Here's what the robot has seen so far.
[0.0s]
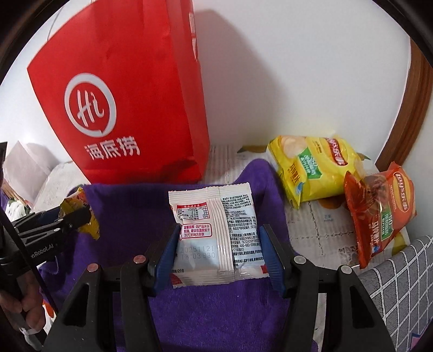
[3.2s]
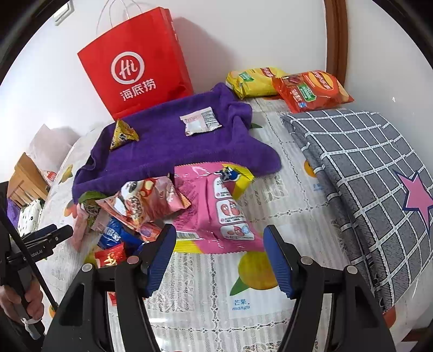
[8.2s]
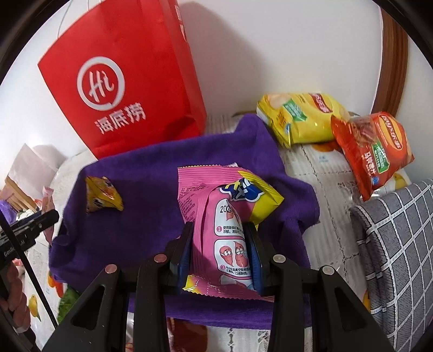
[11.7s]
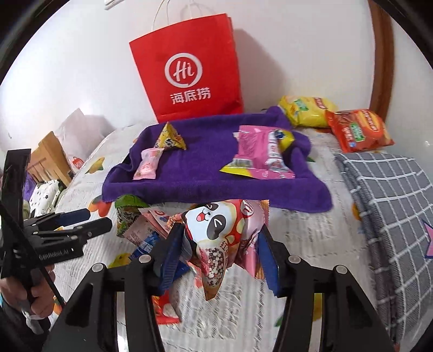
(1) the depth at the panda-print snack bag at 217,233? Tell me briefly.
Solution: Looks like 9.2 centimeters.
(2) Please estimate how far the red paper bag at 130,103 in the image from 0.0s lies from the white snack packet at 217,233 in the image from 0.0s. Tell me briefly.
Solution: ~14.3 centimeters
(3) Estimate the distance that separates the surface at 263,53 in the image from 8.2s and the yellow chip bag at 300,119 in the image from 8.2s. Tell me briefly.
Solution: Looks like 15.6 centimeters.
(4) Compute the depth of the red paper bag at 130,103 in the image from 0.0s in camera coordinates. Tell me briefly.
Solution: 13.2 centimeters.
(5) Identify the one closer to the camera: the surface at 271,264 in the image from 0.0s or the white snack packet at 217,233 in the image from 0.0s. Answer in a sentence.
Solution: The surface at 271,264 in the image from 0.0s is nearer the lens.
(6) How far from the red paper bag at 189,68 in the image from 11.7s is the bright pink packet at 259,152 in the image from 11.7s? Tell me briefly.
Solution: Just about 24.3 centimeters.
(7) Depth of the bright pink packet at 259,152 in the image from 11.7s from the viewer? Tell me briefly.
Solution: 22.2 centimeters, roughly.
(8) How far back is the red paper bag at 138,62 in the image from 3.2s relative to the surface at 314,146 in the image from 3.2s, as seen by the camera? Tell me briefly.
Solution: by 6.3 centimeters
